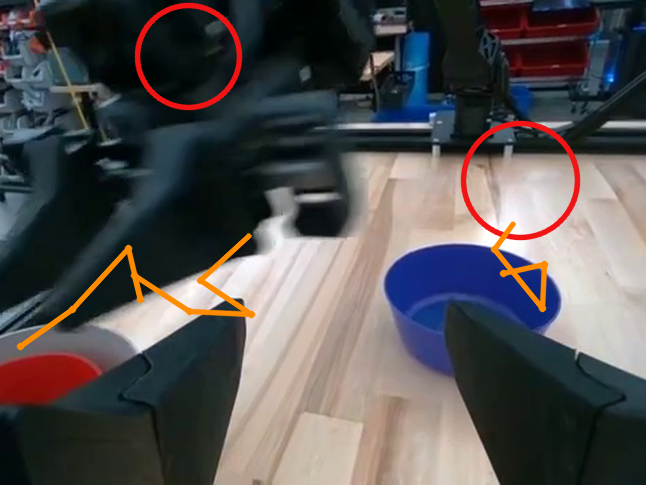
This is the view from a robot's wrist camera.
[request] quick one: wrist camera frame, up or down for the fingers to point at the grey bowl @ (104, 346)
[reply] down
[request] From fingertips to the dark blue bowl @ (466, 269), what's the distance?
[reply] 27.8 cm
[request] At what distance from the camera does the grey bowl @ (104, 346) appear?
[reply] 27.4 cm
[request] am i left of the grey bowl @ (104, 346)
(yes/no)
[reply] no
